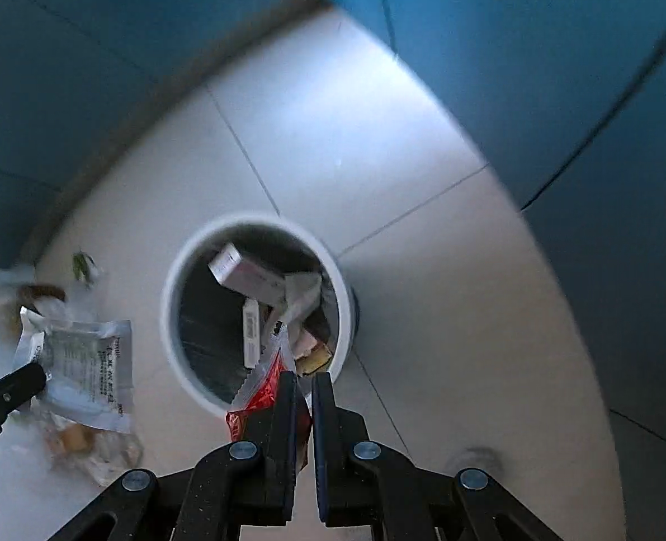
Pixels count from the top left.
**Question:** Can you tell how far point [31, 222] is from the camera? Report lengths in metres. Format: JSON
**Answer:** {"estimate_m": 0.70}

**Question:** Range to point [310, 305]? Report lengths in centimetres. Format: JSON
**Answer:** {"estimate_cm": 45}

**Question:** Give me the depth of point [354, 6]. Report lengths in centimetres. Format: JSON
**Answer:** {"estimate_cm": 51}

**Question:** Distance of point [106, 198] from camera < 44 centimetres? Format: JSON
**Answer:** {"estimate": false}

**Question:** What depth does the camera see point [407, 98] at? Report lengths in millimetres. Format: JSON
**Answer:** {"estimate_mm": 561}

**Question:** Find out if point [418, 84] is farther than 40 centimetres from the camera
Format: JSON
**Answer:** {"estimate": true}

